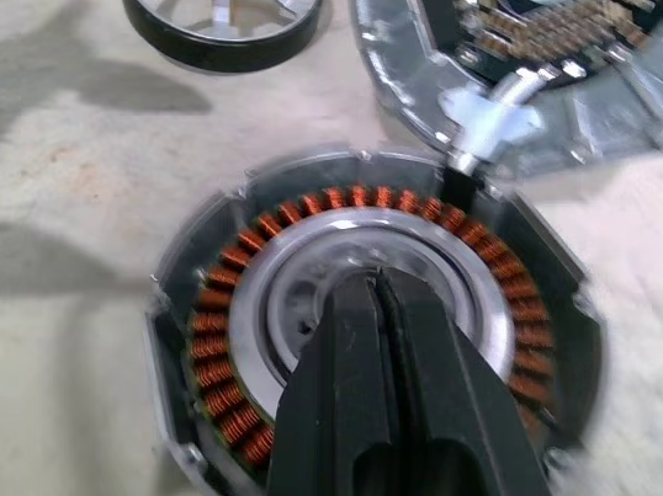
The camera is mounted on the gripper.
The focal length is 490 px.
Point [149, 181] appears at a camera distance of 6 inches.
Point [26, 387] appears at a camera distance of 5 inches.
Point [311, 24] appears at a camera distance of 8 inches.
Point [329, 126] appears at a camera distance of 7 inches.
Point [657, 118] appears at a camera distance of 4 inches.
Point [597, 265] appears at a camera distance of 6 inches.
